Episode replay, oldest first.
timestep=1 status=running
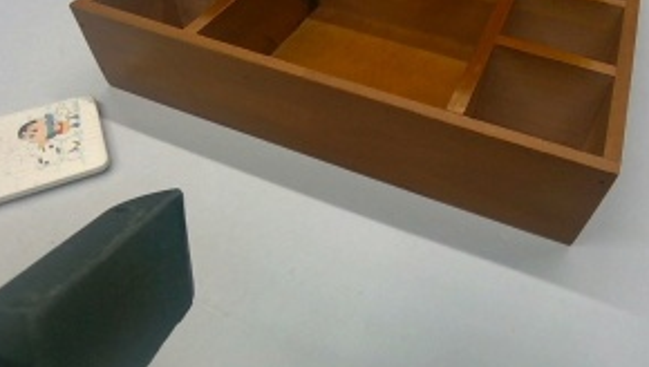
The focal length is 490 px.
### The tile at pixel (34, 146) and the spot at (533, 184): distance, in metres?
0.234 m

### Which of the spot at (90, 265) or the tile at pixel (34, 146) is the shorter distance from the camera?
The spot at (90, 265)

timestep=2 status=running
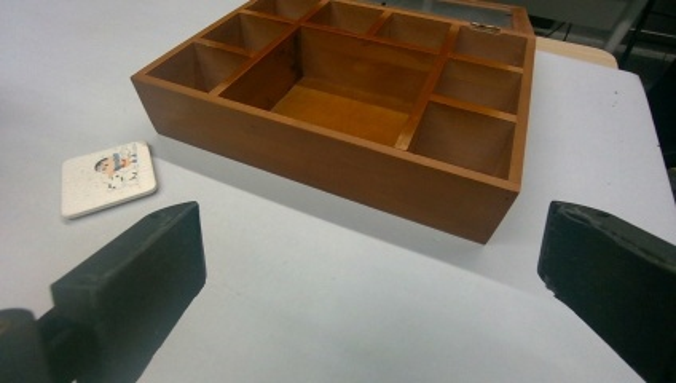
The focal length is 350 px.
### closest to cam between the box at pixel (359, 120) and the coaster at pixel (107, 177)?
The coaster

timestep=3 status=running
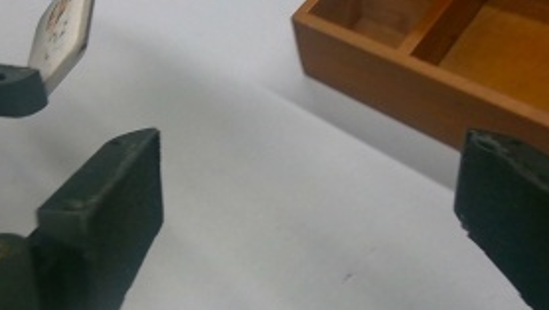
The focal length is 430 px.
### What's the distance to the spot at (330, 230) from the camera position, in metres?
0.225 m

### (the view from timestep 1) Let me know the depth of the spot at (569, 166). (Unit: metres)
0.175 m

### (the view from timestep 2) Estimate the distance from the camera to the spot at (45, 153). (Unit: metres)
0.260 m

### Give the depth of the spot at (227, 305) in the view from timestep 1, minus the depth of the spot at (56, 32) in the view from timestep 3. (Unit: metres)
0.031 m

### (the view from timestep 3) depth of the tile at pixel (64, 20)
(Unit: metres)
0.165 m

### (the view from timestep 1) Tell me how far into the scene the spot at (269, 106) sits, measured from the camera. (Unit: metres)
0.232 m

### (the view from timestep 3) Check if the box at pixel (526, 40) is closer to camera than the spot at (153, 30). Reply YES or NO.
YES

